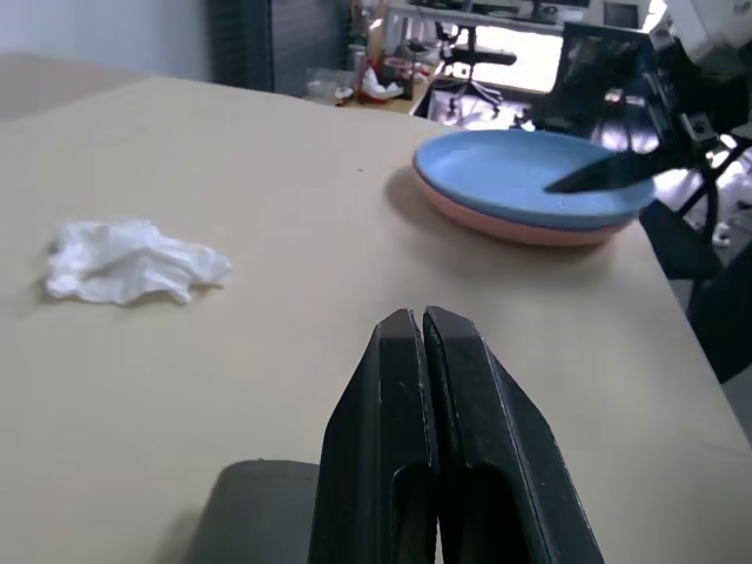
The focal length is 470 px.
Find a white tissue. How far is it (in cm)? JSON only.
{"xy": [102, 263], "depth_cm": 25.8}
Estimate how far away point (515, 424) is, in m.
0.064
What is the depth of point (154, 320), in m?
0.237
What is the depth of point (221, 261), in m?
0.264
